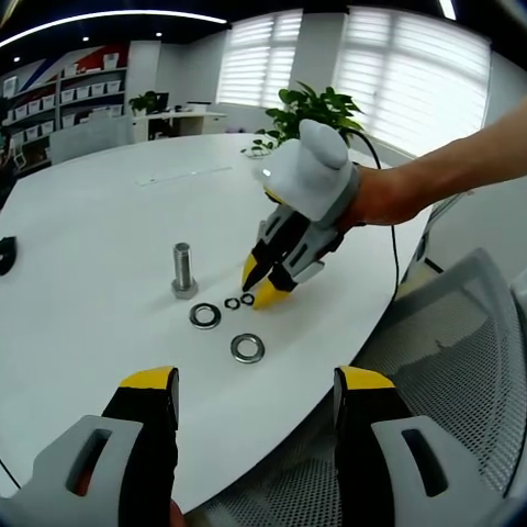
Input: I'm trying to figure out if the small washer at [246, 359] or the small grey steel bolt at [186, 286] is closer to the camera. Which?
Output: the small washer
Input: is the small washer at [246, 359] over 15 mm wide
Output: yes
